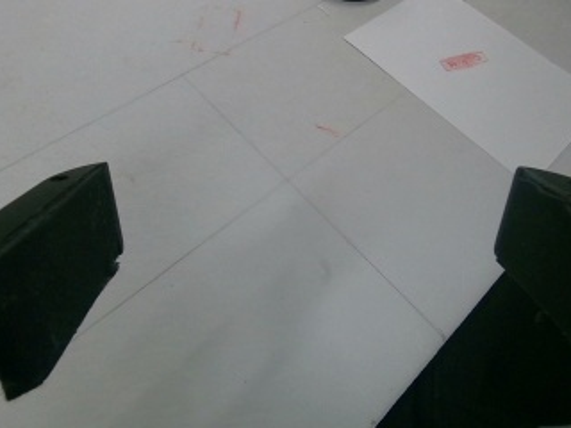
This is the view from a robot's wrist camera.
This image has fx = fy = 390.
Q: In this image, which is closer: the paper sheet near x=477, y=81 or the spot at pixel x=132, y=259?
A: spot at pixel x=132, y=259
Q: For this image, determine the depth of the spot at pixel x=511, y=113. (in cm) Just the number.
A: 24.4
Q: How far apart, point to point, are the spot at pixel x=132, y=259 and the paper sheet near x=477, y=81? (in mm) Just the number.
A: 236
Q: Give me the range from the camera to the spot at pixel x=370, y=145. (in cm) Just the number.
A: 21.9
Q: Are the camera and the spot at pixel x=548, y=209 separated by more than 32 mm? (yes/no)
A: Yes.
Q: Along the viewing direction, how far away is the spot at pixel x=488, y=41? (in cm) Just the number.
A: 27.1
